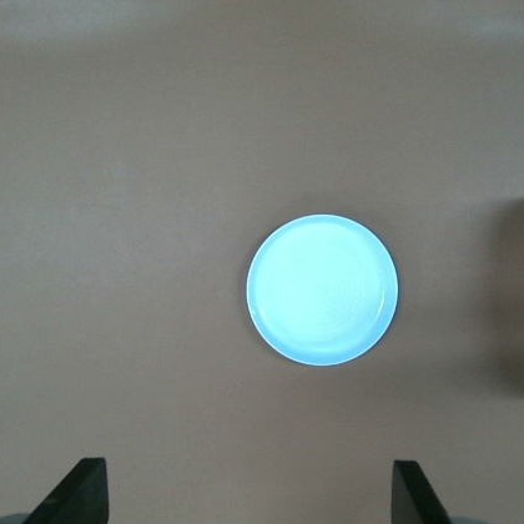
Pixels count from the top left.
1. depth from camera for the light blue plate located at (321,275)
60.6 cm
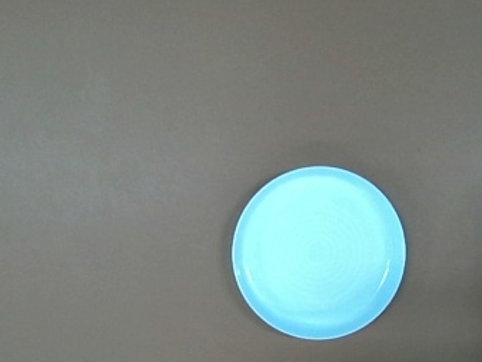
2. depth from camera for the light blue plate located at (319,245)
60.6 cm
